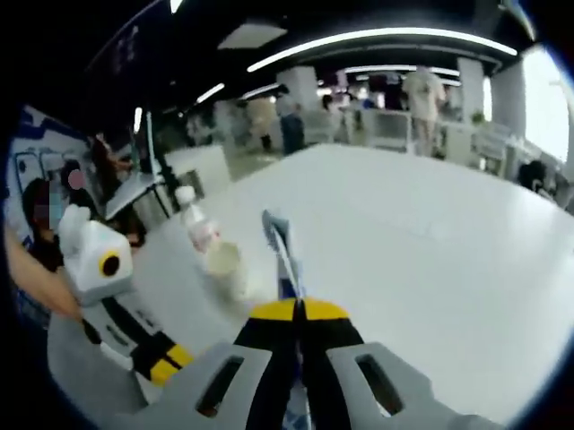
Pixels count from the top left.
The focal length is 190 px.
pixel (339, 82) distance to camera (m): 2.63
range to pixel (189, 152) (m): 2.17
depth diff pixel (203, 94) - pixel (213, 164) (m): 2.20
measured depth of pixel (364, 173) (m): 0.63
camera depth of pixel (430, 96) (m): 1.50
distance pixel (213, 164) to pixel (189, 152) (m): 0.65
